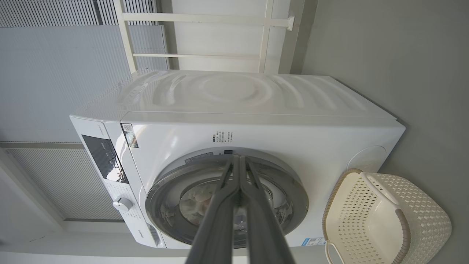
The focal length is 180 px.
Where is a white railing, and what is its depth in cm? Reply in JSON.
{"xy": [266, 21], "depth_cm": 98.2}
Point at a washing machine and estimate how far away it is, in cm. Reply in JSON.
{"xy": [163, 128], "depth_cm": 38.4}
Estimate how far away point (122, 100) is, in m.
0.440
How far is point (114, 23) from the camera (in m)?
1.002
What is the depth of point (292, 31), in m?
1.015
